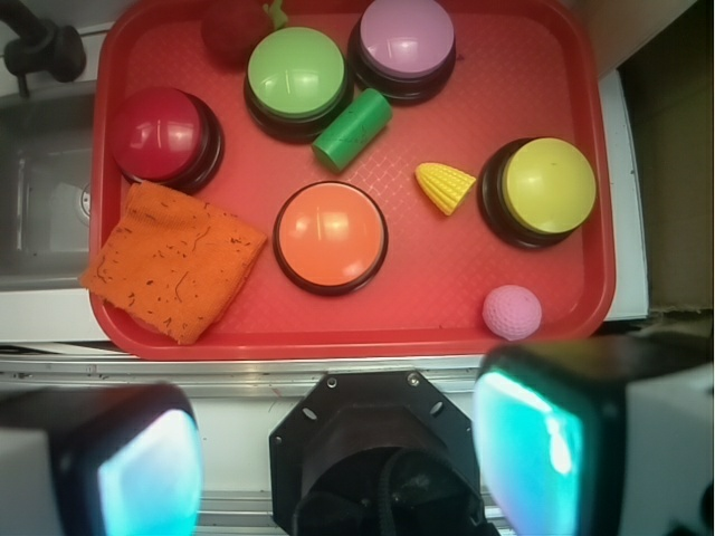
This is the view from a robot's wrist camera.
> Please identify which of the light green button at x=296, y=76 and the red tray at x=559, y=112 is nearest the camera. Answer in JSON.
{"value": "light green button"}
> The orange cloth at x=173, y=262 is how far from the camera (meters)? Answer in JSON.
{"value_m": 0.268}
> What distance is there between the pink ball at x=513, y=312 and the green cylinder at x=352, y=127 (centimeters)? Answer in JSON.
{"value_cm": 17.6}
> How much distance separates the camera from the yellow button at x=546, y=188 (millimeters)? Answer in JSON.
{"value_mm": 254}
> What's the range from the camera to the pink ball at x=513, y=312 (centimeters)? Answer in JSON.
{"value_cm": 26.5}
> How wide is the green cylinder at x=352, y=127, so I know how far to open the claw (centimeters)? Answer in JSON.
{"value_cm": 2.9}
